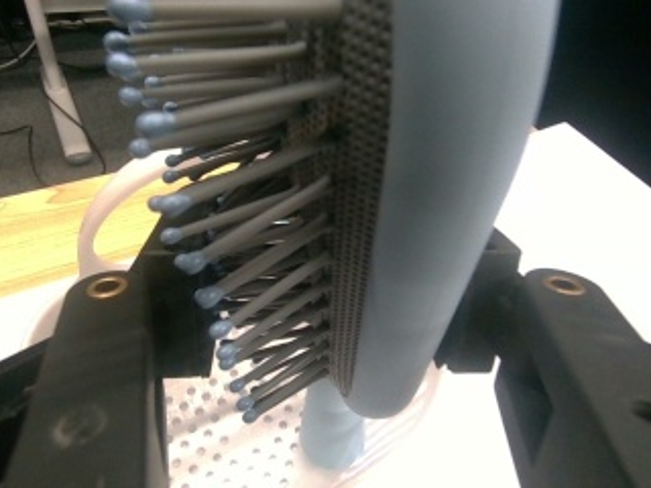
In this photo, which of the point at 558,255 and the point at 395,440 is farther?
the point at 558,255

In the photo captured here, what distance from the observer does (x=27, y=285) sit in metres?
0.251

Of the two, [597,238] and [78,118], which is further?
[78,118]

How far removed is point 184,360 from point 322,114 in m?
0.053

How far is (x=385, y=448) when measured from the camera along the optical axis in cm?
22.3

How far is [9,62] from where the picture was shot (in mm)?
1359

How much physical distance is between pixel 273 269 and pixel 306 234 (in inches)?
0.44

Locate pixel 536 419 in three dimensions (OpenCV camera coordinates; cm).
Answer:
(3.4, 2.9, 7.5)

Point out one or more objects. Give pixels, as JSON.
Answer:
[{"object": "blue handle", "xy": [330, 432]}, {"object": "grey bristles", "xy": [251, 177]}]

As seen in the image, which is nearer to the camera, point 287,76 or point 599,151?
point 287,76

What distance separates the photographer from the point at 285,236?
0.076m

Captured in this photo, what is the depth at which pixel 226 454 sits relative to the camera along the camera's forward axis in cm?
20.1

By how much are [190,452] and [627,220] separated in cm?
37.4

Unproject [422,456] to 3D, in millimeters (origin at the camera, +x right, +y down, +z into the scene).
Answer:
(48, 107, 225)

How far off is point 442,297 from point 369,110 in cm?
3.3

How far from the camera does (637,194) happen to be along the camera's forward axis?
0.403 m

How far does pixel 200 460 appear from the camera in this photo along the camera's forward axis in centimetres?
19.7

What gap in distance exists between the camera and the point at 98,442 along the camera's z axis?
4.8cm
